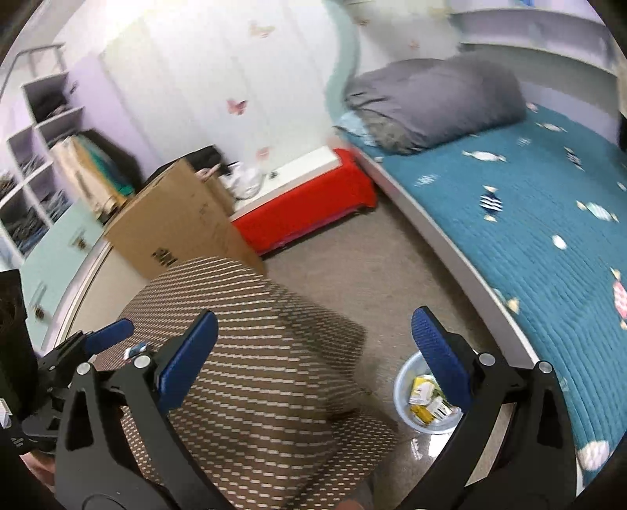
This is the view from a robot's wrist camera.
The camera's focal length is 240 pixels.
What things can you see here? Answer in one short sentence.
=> I can see a bed with a grey pillow, a cardboard box, a brown patterned cloth, a small bin, a red cover and shelves with clothes.
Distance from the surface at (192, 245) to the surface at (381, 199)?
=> The distance is about 1121 mm.
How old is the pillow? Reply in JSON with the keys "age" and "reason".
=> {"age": null, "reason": "The photo can't show how old it is."}
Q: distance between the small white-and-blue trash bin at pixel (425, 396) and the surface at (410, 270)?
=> That's roughly 581 mm.
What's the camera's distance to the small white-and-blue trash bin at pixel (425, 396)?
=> Close to 581 mm.
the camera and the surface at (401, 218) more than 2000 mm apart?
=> Nope.
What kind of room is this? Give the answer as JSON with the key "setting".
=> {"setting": "bedroom"}
